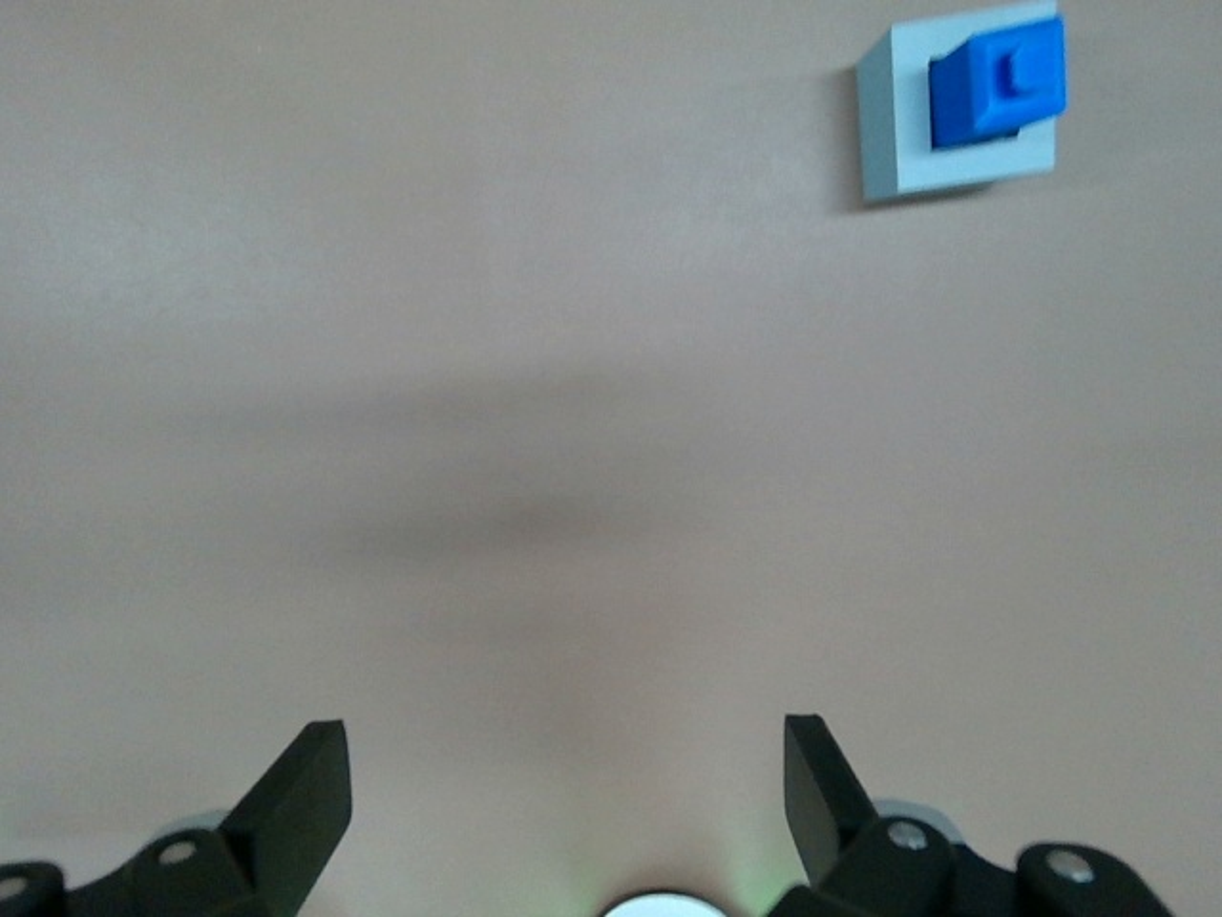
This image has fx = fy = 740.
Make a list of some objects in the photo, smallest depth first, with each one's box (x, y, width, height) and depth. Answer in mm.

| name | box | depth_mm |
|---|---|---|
| blue plastic block | [928, 15, 137, 134] | 387 |
| light blue block | [857, 2, 201, 201] | 439 |

